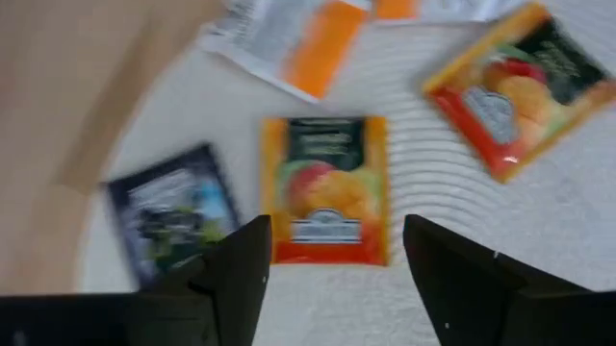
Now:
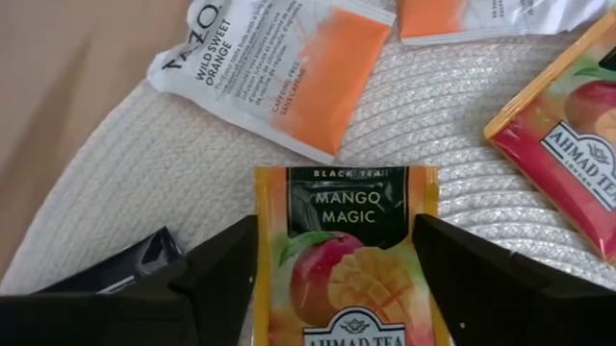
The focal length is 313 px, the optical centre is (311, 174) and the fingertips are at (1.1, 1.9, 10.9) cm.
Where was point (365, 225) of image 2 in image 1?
[336, 155]
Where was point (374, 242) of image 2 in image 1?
[341, 166]
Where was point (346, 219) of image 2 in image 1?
[323, 151]
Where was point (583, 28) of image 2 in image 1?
[505, 18]
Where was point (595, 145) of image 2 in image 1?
[499, 101]
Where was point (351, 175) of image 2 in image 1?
[329, 123]
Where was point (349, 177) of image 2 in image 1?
[327, 124]
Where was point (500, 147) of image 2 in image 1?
[433, 100]
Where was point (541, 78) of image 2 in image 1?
[469, 52]
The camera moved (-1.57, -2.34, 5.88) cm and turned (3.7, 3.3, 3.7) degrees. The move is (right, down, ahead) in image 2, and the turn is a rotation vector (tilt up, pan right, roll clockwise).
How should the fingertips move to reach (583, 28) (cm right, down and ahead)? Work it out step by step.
Match in image 1: (505, 18)
Lens distortion: small
Corrected for the turn = (505, 18) rotated by (-3.7, -3.3, -3.7) degrees = (467, 36)
Disparity in x = 467 − 583 = -116 px
Pixels from centre = 467 − 311 = 156 px
Depth = (focal length × move right − pixels from centre × move ahead) ÷ disparity = (313 × (-1.57) − 156 × 5.88) ÷ (-116) = (-491.41 − 917.28) ÷ (-116) = -1408.69 ÷ (-116) = 12.1 cm
Right of the camera = (x − centre x) × depth ÷ focal length = (583 − 311) × 12.1 ÷ 313 = 10.5 cm
Down from the camera = (y − centre y) × depth ÷ focal length = (28 − 174) × 12.1 ÷ 313 = -5.6 cm
From the fingertips = (right, down, depth) − fingertips = (10.5, -5.6, 12.1) − (1.1, 1.9, 10.9) = (9.4, -7.5, 1.2) cm
Would the fingertips close on that exact spot? no
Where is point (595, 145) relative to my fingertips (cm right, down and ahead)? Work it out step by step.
Match in image 1: (499, 101)
Lens distortion: small
Corrected for the turn = (499, 101) rotated by (-3.7, -3.3, -3.7) degrees = (469, 113)
Disparity in x = 469 − 595 = -126 px
Pixels from centre = 469 − 311 = 158 px
Depth = (focal length × move right − pixels from centre × move ahead) ÷ disparity = (313 × (-1.57) − 158 × 5.88) ÷ (-126) = (-491.41 − 929.04) ÷ (-126) = -1420.45 ÷ (-126) = 11.3 cm
Right of the camera ≈ 10.4 cm
Down from the camera ≈ -1.1 cm
From the fingertips = (right, down, depth) − fingertips = (10.4, -1.1, 11.3) − (1.1, 1.9, 10.9) = (9.3, -3.0, 0.4) cm
Would the fingertips close on that exact spot? no
